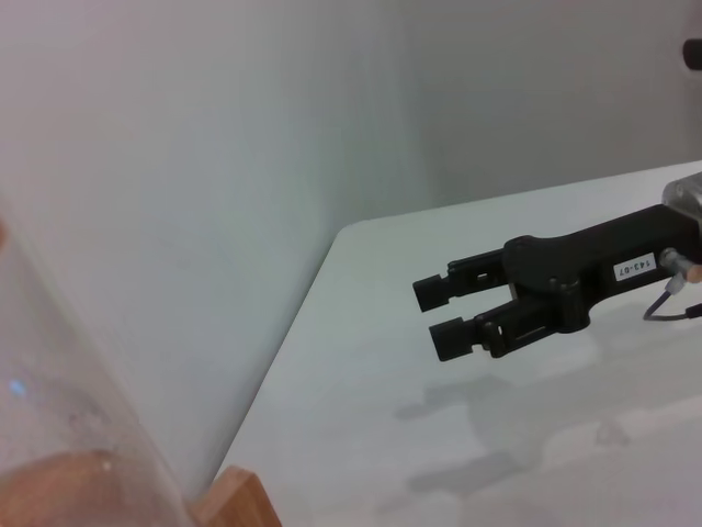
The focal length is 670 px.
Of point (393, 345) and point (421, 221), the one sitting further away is point (421, 221).
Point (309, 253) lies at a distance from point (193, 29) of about 9.0 inches.
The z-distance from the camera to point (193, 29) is 18.8 inches.
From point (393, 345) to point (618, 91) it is 21.7 inches.
